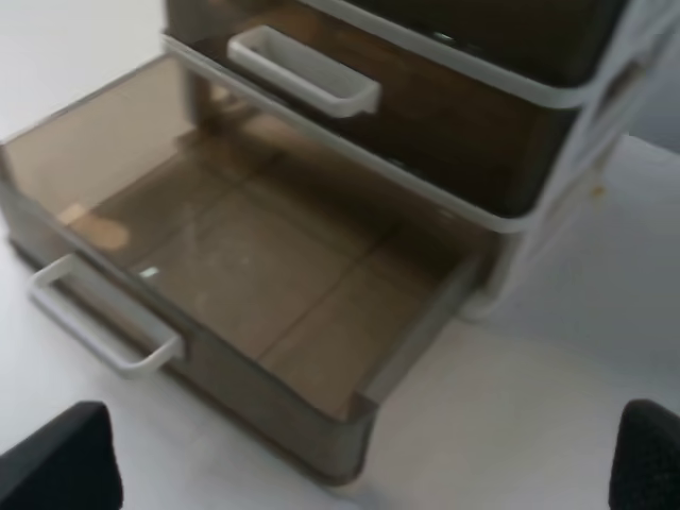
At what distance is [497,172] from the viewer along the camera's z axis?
0.380 m

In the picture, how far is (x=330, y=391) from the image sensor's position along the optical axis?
410mm

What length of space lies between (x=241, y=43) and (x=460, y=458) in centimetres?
29.8

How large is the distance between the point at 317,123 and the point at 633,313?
264 mm

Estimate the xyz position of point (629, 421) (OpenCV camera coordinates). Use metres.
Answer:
(0.050, 0.029, 0.114)

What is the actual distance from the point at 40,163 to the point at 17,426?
18.5 cm

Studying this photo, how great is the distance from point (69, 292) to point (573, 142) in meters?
0.331

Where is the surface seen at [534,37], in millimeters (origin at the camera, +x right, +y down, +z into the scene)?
(93, -106, 317)

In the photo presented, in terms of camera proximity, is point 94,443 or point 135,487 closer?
point 94,443

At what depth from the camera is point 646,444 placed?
10.9 cm

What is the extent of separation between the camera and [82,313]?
0.434 metres

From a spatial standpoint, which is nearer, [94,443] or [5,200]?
[94,443]

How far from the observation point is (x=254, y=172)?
0.530 meters

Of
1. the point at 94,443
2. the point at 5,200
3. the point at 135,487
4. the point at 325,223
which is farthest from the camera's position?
the point at 325,223

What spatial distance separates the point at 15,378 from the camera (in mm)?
404

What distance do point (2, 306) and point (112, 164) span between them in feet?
0.460

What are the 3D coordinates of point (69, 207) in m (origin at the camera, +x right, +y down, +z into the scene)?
(-0.206, -0.037, 0.493)

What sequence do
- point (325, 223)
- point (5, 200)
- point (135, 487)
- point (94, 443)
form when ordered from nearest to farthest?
point (94, 443) → point (135, 487) → point (5, 200) → point (325, 223)

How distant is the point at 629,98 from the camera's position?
45.7 cm

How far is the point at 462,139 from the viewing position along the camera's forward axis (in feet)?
1.284

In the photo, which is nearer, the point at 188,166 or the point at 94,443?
the point at 94,443

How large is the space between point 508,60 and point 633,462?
0.840 ft

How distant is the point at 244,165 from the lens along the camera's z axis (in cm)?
53.5
